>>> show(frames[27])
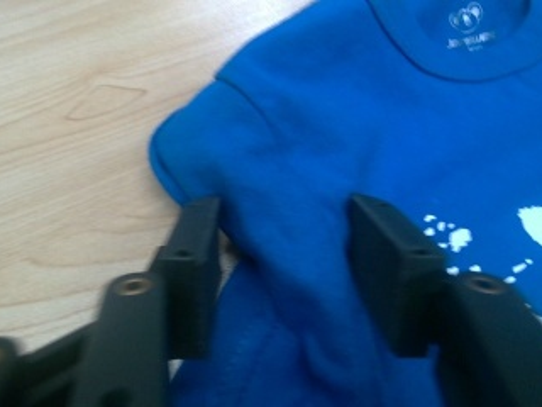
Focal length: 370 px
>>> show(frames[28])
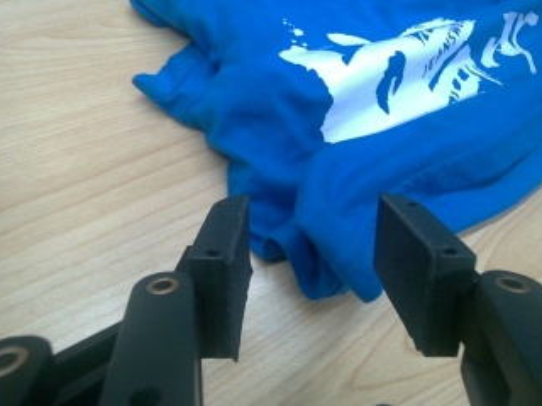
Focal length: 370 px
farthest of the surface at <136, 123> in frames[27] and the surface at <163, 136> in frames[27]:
the surface at <136, 123> in frames[27]
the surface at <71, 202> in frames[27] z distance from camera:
116 mm
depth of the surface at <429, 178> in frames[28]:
174 mm
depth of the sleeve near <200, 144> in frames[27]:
94 mm
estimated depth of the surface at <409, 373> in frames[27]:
82 mm
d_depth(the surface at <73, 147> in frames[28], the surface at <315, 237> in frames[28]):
45 mm
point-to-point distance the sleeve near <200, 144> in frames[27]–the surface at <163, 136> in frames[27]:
12 mm
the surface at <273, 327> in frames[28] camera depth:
145 mm
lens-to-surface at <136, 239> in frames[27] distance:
112 mm
